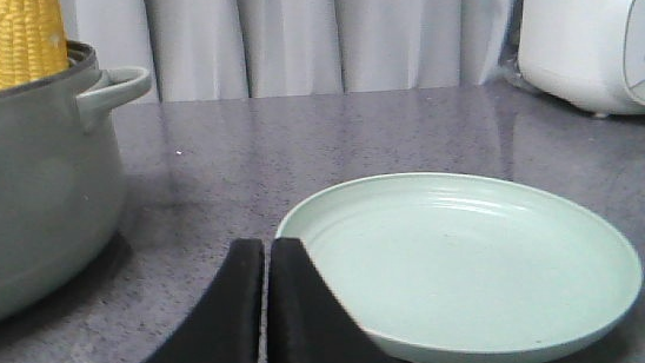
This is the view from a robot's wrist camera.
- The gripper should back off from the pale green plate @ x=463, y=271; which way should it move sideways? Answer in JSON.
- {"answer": "left"}
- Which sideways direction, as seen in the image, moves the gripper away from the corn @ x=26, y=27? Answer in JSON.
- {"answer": "right"}
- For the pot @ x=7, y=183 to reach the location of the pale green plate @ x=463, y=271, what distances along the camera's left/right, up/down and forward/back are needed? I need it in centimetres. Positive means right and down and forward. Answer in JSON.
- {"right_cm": 25.1, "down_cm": 5.6, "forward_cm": 4.2}
